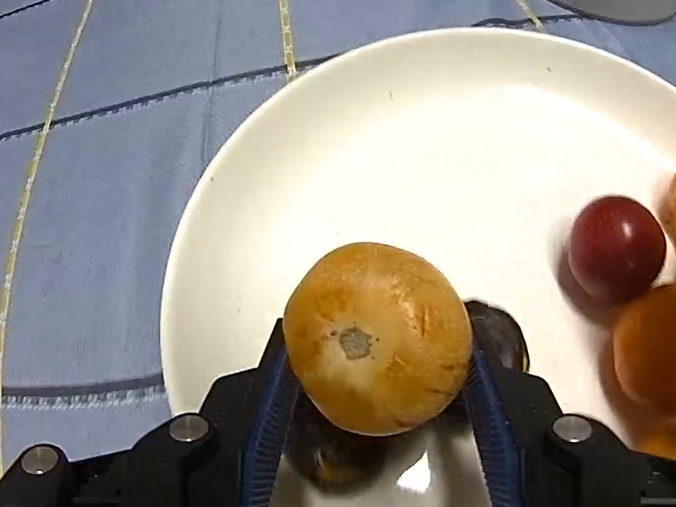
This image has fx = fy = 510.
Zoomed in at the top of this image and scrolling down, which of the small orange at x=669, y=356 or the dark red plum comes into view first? The dark red plum
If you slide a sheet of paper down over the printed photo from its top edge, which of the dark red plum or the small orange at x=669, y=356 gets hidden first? The dark red plum
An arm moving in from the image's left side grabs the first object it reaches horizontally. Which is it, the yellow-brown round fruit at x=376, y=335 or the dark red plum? The yellow-brown round fruit
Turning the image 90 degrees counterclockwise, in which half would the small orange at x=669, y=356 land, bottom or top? Top
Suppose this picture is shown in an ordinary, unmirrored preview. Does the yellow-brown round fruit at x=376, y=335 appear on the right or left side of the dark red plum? Left
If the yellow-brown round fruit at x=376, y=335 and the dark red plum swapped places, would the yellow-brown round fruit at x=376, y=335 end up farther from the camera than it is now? Yes
